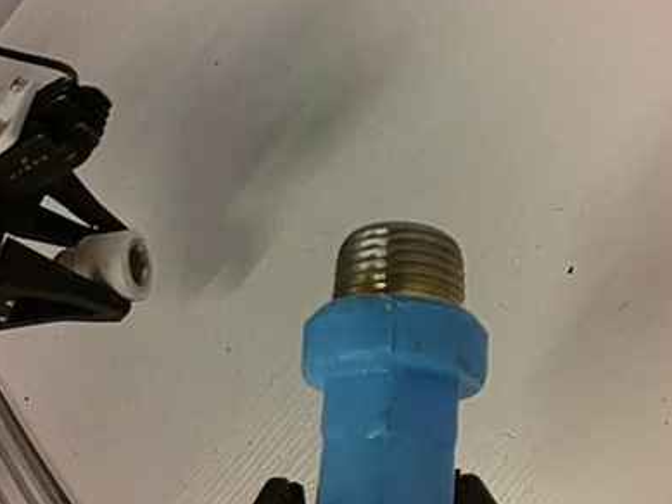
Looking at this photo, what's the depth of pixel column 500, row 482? about 0.297 m
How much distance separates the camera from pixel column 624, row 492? about 0.271 m
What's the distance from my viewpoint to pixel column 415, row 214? about 0.352 m
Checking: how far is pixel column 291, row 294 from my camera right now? about 0.370 m
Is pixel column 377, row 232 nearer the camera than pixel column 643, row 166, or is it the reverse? pixel column 377, row 232
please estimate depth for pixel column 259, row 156 about 0.404 m
